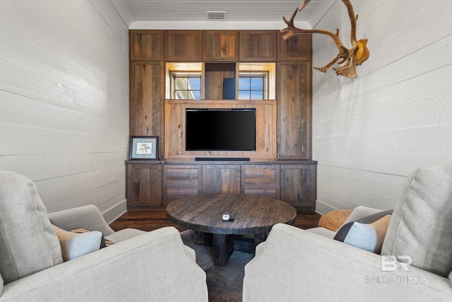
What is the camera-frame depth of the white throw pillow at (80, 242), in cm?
77.6
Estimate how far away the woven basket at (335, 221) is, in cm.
183.8
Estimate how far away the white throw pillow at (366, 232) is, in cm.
80.7
